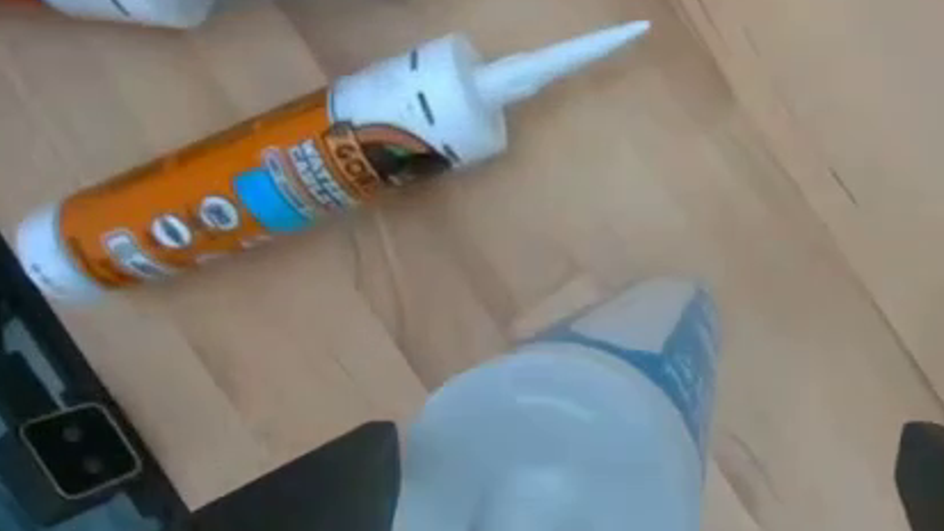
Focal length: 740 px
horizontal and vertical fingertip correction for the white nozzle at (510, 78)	Left 3.8cm, up 4.5cm
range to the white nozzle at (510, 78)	28.6cm
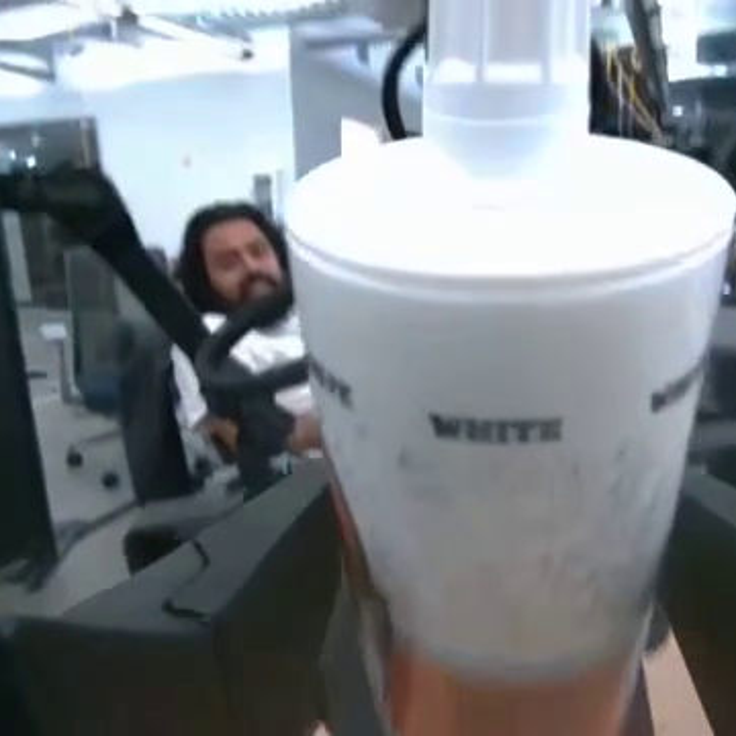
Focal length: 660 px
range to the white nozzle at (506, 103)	6.8cm
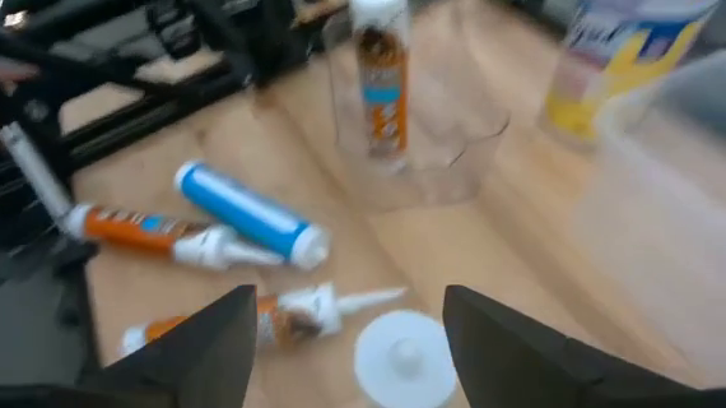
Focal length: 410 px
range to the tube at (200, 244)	45.8cm
